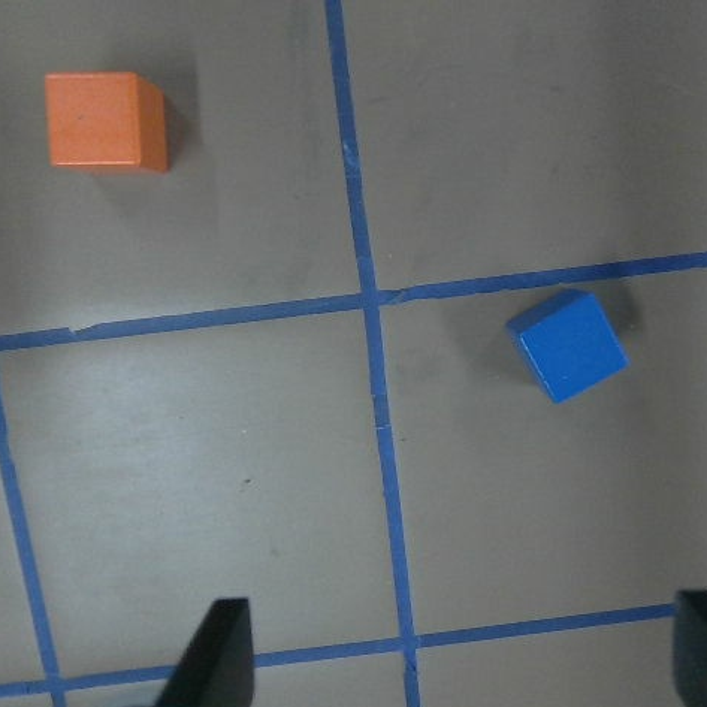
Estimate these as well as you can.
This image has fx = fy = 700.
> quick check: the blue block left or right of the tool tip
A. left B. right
B.
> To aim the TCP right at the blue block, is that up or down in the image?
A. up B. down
A.
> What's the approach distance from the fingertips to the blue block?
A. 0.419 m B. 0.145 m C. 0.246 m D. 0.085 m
C.
